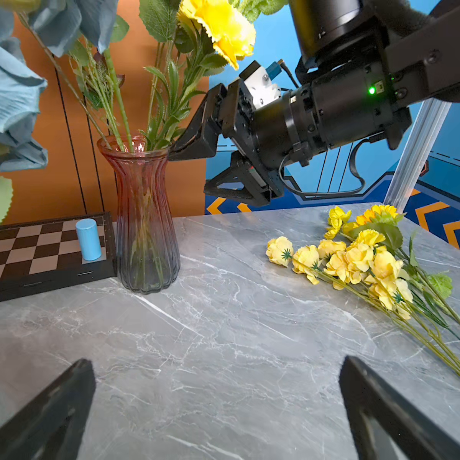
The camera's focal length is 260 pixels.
Lateral offset direction of the small blue cylinder relative to the TCP: left or right?
Answer:
left
How far in the gripper's pointing direction does the small blue cylinder lie beyond the fingertips?
Answer:
roughly 11.2 inches
Is the checkered board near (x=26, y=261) beyond where the jaws end up after a 30 inches advance along their pointing direction?
Answer:
no
